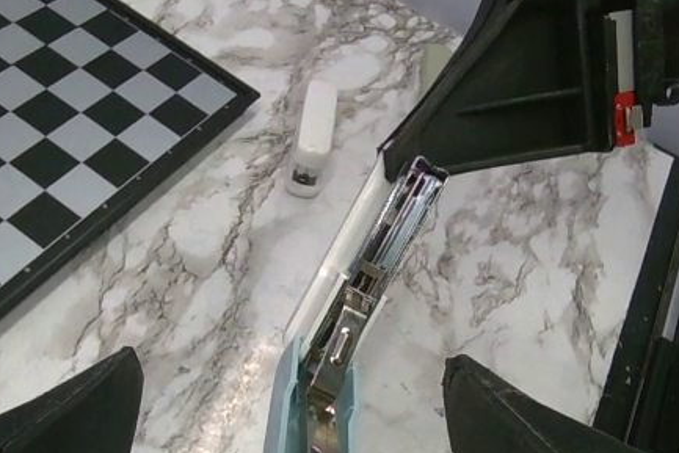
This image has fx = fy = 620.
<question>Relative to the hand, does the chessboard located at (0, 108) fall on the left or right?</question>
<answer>Left</answer>
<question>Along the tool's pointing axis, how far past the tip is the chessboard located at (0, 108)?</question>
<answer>~12.6 in</answer>
